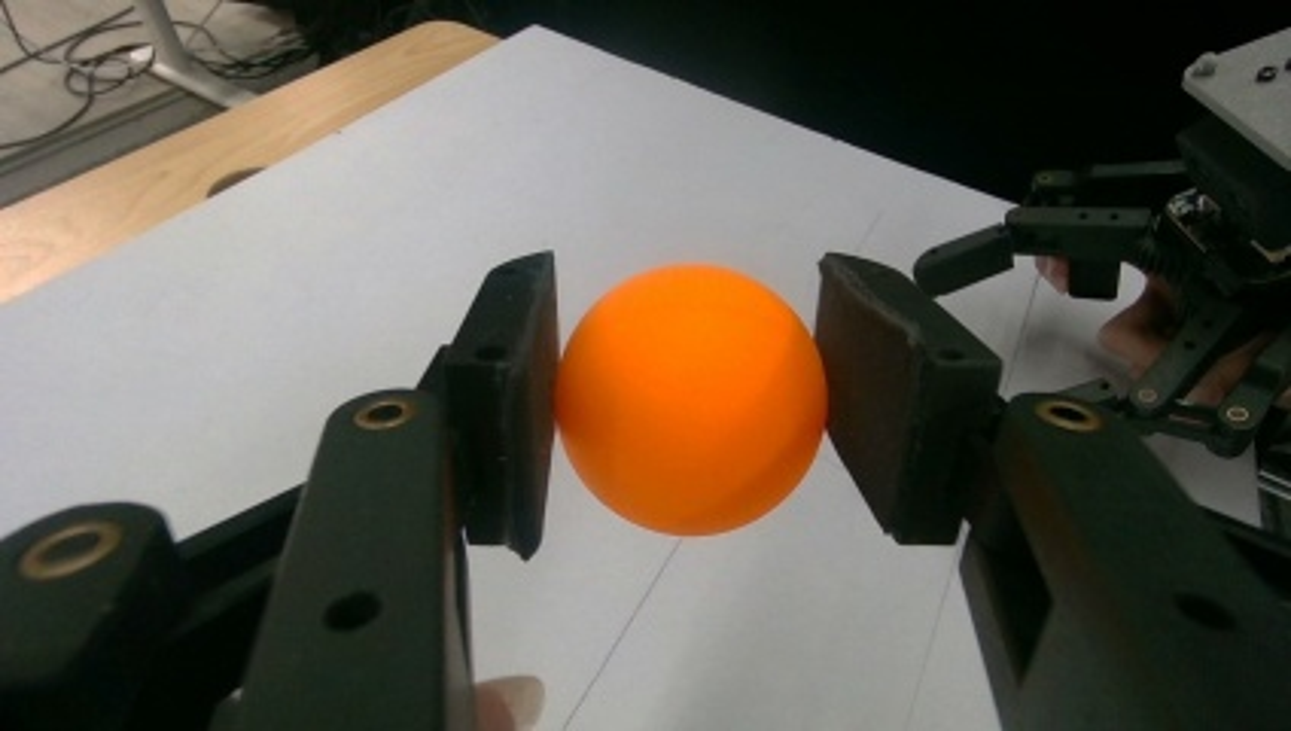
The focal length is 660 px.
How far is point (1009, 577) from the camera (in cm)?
7.5
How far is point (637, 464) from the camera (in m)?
0.101
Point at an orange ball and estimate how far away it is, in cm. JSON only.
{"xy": [692, 373], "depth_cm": 9.9}
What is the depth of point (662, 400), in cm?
9.9
